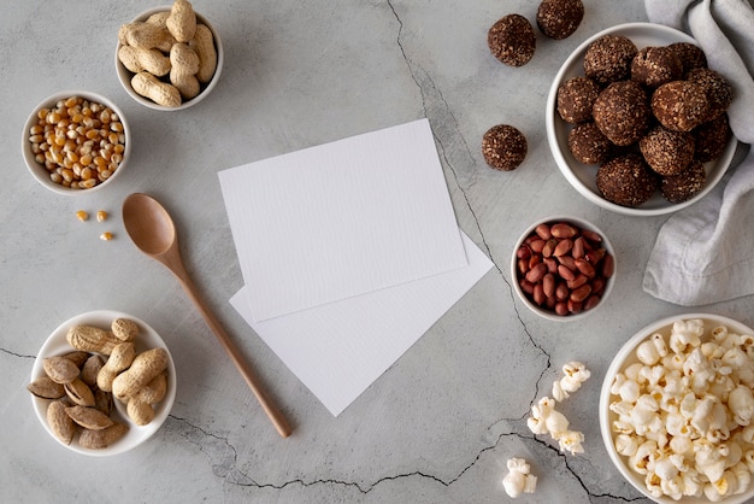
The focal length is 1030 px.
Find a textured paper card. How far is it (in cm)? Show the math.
Position in the image: (360, 330)
Edge pixels: (283, 362), (490, 265)
Apparent span = √((490 − 283)² + (362 − 265)²) = 229 px
True span ≈ 18.4 cm
Distance = focal length × true span / apparent span = 1030 × 18.4 / 229 = 82.8 cm
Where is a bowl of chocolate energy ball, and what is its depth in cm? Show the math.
Position in the image: (640, 119)
Edge pixels: (596, 35), (685, 206)
Apparent span = √((685 − 596)² + (206 − 35)²) = 193 px
True span ≈ 14.5 cm
Distance = focal length × true span / apparent span = 1030 × 14.5 / 193 = 77.4 cm
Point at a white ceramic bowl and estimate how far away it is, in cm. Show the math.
Position in the image: (589, 173)
Edge pixels: (599, 33), (637, 214)
Apparent span = √((637 − 599)² + (214 − 33)²) = 185 px
True span ≈ 14.4 cm
Distance = focal length × true span / apparent span = 1030 × 14.4 / 185 = 80.2 cm
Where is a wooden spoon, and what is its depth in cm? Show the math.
Position in the image: (169, 253)
Edge pixels: (130, 195), (287, 437)
Apparent span = √((287 − 130)² + (437 − 195)²) = 288 px
True span ≈ 23.1 cm
Distance = focal length × true span / apparent span = 1030 × 23.1 / 288 = 82.6 cm
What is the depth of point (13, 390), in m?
0.83
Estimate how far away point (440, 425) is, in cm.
82.9
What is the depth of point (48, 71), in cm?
84.3
